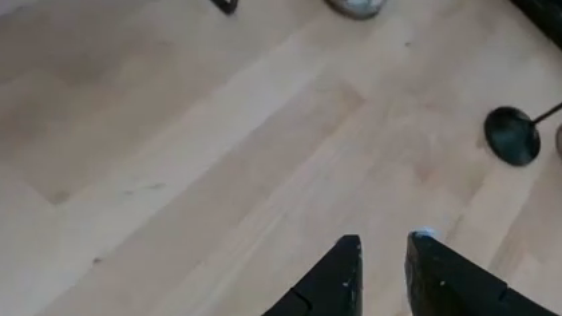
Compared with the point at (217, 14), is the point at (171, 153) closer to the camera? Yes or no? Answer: Yes
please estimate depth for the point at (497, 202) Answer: 402 millimeters
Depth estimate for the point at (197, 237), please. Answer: 324 millimeters
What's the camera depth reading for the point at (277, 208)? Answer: 347 millimeters
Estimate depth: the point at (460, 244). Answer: 375 millimeters
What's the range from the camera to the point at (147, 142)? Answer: 343 millimeters
